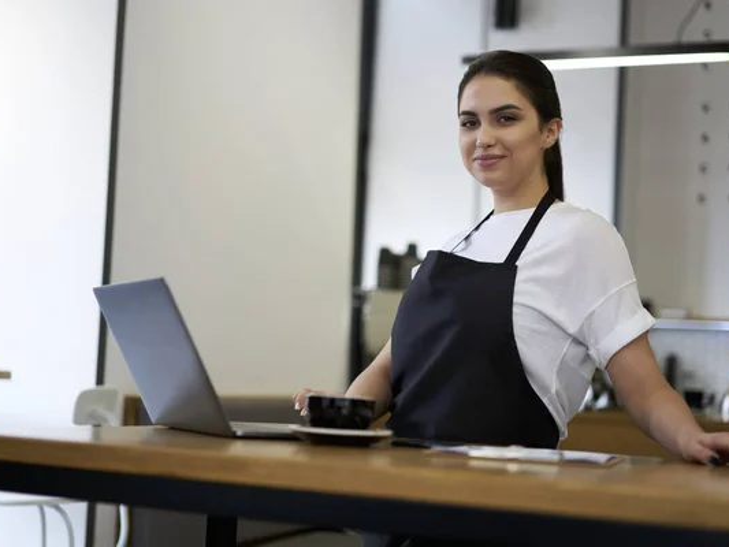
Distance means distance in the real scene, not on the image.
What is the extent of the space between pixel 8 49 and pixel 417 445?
3097 mm

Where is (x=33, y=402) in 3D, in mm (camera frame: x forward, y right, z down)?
(4077, -1200, 469)

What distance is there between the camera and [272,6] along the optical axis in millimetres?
5354

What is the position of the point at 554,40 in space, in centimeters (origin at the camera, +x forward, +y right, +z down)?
(671, 114, -139)

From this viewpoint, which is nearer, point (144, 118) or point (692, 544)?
point (692, 544)

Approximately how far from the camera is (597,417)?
14.2 ft

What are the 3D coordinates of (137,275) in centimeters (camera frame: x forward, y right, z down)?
(428, -86, 1)

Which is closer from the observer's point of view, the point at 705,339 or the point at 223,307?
the point at 223,307

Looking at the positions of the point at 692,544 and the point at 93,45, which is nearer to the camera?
the point at 692,544

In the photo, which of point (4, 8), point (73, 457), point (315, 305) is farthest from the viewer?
point (315, 305)

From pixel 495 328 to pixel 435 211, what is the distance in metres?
4.93

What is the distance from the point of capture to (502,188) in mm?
1930

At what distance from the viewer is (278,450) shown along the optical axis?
1.27 metres

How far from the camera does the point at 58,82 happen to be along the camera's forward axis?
13.6 feet

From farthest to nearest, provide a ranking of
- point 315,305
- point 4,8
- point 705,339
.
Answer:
point 705,339 → point 315,305 → point 4,8

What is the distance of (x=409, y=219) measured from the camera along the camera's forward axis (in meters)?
6.64

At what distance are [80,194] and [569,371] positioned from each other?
2.78 meters

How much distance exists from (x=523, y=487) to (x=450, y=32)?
598 centimetres

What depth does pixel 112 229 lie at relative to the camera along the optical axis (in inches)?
164

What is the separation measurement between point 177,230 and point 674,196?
3890 mm

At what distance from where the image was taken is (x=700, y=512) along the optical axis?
3.07 feet

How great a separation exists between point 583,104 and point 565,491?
589 centimetres

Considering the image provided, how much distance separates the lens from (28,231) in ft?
13.5
